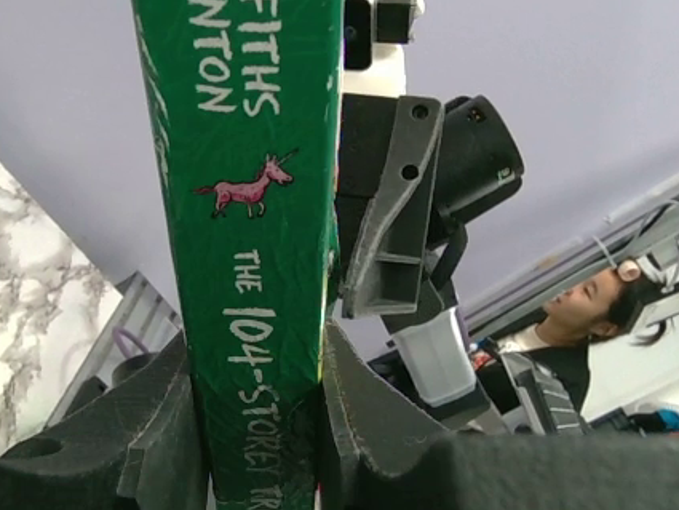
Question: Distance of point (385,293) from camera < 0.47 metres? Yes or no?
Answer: yes

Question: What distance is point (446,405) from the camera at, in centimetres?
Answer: 60.3 centimetres, roughly.

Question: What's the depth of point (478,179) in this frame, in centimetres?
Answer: 38.0 centimetres from the camera.

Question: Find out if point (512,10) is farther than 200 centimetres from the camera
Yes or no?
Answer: no

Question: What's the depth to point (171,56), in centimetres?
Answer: Roughly 7.0 centimetres from the viewpoint.

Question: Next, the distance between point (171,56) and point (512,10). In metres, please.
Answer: I get 0.684 metres.

